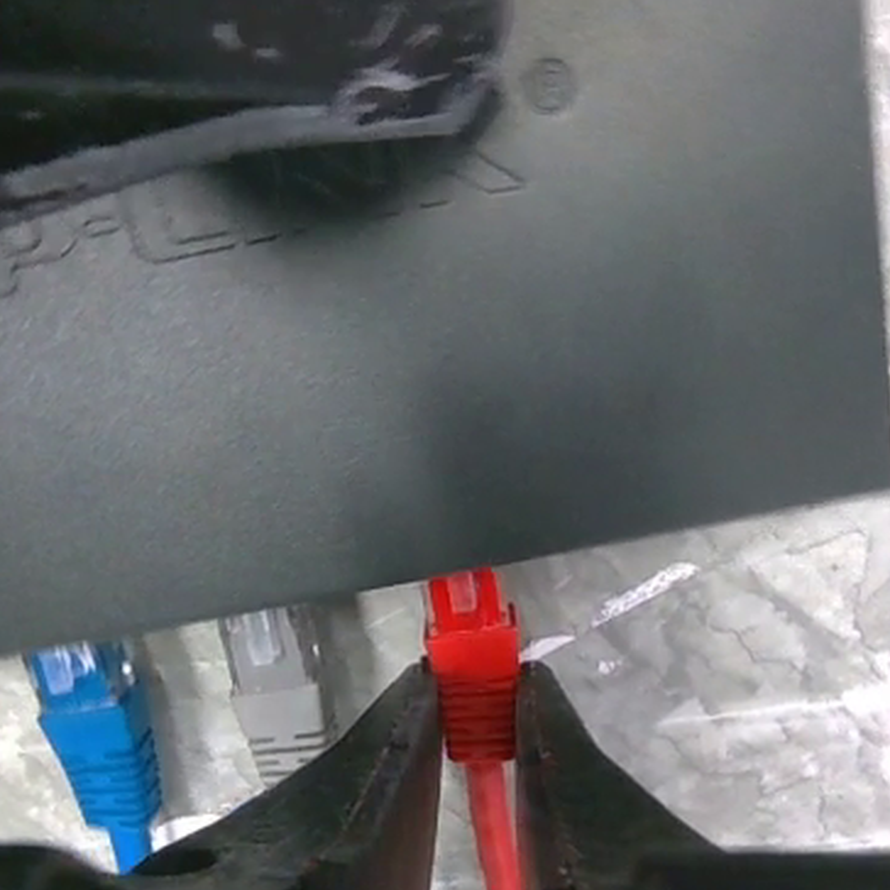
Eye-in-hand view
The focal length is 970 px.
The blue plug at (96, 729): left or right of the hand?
Left

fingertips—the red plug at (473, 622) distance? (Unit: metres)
0.015 m

